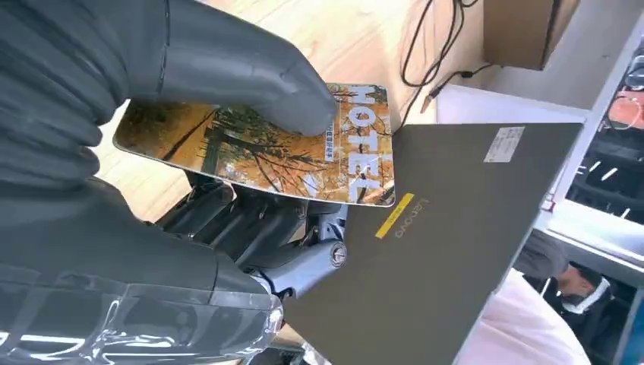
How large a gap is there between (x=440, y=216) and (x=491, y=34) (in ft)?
1.680

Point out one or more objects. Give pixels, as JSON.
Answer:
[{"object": "card", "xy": [259, 148]}]

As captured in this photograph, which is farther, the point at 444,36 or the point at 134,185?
the point at 444,36

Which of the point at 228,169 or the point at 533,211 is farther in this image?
the point at 533,211

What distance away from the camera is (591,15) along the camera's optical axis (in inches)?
31.06

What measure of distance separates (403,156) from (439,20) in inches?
9.22

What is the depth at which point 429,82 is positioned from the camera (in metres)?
0.529

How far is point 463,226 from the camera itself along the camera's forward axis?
335 mm

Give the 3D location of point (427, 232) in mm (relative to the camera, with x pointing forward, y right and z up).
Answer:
(353, 112, -50)

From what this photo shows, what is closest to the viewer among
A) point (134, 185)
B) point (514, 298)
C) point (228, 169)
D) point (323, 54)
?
point (228, 169)

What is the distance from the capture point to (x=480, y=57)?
0.707m

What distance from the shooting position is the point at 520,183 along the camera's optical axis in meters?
0.335

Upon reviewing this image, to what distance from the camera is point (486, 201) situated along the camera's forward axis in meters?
0.341

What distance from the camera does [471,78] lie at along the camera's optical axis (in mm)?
701

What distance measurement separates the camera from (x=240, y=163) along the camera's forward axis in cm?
11.6

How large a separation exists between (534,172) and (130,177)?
14.80 inches

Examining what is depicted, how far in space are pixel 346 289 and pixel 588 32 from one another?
88.3 centimetres

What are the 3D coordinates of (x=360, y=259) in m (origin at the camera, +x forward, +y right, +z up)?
(0.375, 0.043, -0.085)
